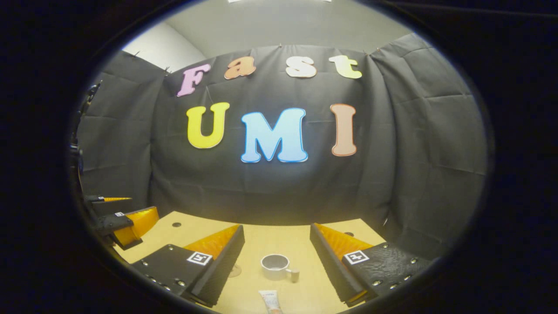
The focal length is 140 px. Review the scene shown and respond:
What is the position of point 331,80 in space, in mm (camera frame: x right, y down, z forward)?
(321, -567, 696)

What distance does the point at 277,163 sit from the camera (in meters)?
0.707

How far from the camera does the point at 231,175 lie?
0.715 meters

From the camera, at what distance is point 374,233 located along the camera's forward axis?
463 millimetres

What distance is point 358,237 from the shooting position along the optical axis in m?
0.464

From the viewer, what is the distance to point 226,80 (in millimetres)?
690

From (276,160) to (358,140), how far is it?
490 millimetres

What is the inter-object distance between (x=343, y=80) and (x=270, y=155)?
71.7 cm

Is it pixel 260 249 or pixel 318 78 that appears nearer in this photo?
pixel 260 249

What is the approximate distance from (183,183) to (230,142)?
422mm

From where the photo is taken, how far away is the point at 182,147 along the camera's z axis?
2.277 feet

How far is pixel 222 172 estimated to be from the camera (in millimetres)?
714

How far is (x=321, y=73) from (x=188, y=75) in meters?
0.930

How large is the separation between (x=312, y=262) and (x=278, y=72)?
1.082 m

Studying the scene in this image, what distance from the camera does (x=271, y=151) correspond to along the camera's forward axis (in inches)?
27.76

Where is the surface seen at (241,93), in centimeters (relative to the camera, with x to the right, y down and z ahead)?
(-21.7, -43.4, 69.9)

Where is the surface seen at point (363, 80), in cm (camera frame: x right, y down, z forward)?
(58.9, -63.7, 69.1)

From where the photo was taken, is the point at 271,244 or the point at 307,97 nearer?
the point at 271,244

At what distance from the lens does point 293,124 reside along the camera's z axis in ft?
2.282

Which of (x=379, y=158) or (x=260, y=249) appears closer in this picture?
(x=260, y=249)

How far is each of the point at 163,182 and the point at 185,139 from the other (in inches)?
14.92
